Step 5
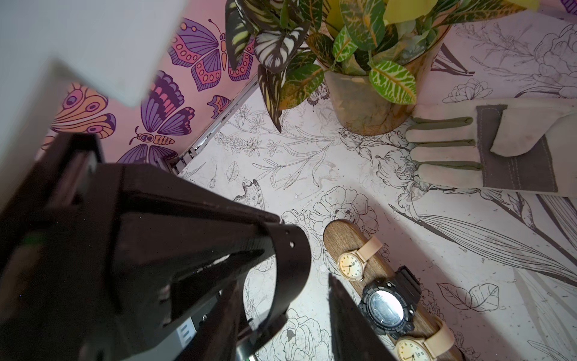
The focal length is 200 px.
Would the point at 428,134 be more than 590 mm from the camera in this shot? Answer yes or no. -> No.
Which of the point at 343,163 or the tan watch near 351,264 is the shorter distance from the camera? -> The tan watch near 351,264.
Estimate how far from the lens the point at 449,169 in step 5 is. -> 310 mm.
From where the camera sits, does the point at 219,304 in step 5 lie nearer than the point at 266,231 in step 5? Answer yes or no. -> Yes.
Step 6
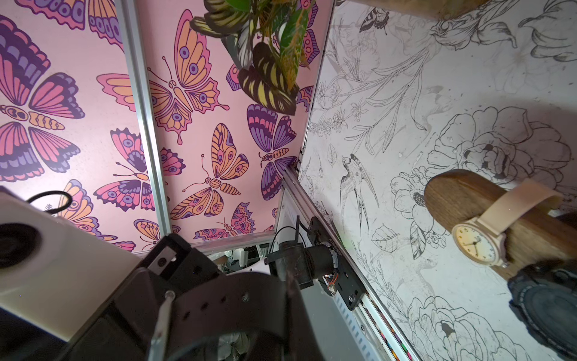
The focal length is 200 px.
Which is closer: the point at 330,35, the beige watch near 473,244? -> The beige watch near 473,244.
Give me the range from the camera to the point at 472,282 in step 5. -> 273 mm.
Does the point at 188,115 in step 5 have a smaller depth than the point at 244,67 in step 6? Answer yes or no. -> No.
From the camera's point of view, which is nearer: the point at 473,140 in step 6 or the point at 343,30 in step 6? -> The point at 473,140 in step 6.
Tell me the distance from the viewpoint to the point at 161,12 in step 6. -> 393 mm.
